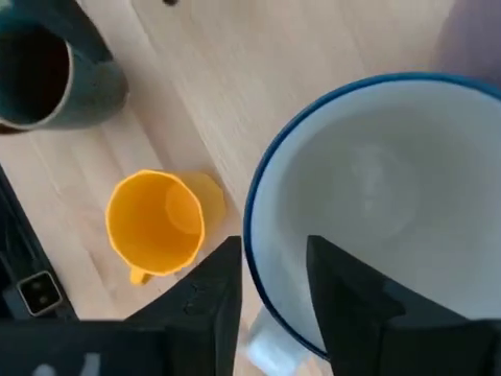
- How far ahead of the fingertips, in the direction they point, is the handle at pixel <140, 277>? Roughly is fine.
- 0.16 m
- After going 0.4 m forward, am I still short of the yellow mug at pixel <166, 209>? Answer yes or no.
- no
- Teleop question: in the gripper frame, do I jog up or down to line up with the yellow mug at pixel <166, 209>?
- down
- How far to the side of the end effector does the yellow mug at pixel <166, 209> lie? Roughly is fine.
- 0.10 m to the left
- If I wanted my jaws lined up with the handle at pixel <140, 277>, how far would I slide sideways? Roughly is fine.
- 0.11 m to the left
